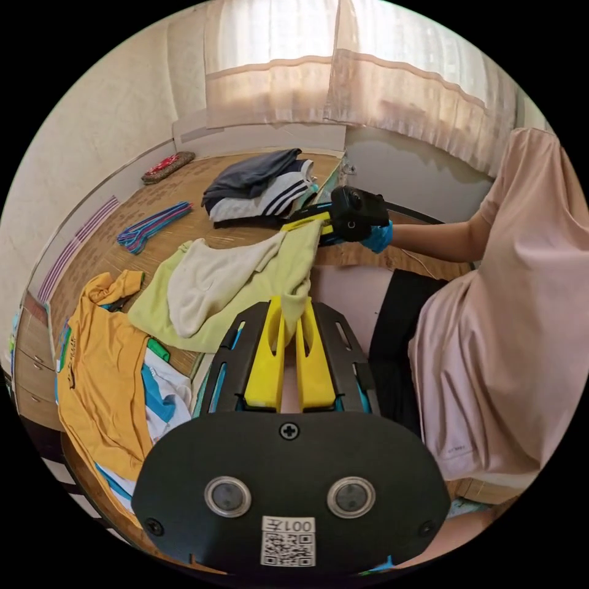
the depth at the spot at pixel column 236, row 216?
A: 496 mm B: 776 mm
A
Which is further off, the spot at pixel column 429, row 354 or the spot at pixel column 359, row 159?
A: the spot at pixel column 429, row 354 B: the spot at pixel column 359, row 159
B
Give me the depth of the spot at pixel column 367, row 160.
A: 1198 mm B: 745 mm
A
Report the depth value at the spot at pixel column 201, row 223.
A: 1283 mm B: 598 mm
B
